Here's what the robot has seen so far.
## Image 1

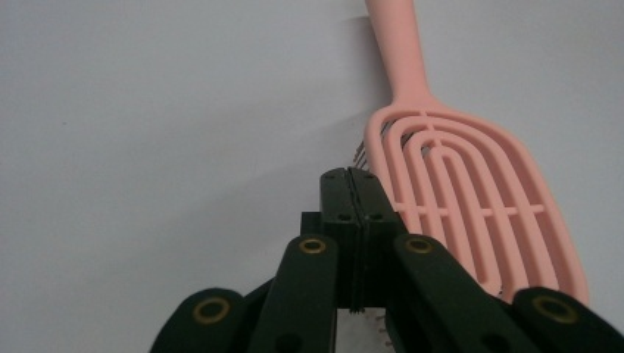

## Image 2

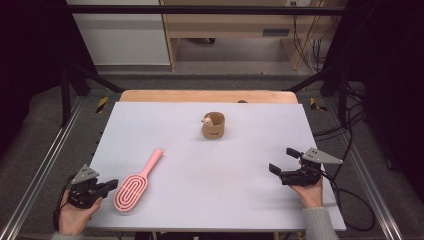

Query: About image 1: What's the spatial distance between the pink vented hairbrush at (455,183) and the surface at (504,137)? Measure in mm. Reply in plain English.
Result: approx 37 mm
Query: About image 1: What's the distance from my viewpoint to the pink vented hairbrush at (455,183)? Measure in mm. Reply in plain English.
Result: About 117 mm.
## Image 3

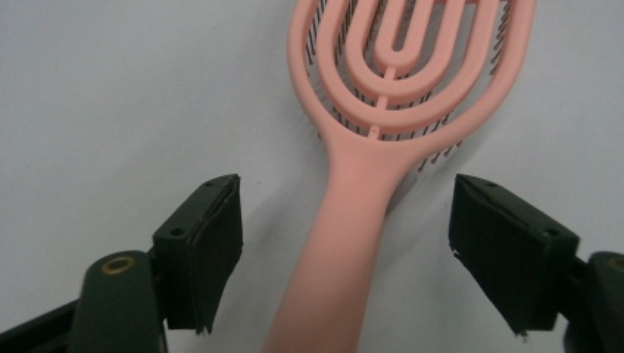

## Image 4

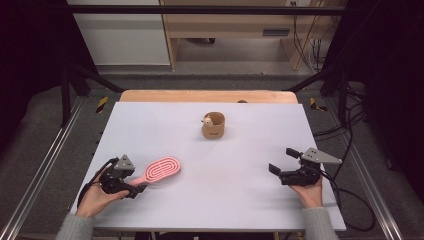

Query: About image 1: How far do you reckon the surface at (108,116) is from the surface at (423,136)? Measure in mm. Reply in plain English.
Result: They're about 157 mm apart.
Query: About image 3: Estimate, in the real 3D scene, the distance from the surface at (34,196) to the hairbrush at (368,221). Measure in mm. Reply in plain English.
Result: 132 mm or so.
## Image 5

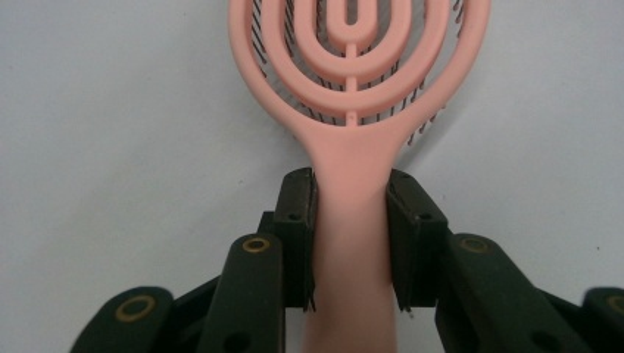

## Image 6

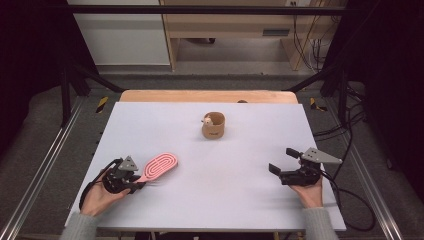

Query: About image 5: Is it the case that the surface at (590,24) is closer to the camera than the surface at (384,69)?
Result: no
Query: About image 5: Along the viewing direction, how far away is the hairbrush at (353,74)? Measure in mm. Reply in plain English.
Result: Depth: 78 mm.
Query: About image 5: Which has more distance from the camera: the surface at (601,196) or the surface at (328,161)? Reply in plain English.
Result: Probably the surface at (601,196).
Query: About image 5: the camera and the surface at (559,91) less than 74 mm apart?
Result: no
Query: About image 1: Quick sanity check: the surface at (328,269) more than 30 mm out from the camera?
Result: yes
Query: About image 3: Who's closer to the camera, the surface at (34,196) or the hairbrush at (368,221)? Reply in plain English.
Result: It's the hairbrush at (368,221).
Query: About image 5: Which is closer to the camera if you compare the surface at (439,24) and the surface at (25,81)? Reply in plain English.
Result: The surface at (439,24), I think.
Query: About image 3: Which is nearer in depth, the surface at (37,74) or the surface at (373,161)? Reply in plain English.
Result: The surface at (373,161) is closer.
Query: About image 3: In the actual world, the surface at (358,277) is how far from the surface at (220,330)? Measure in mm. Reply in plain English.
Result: 57 mm or so.
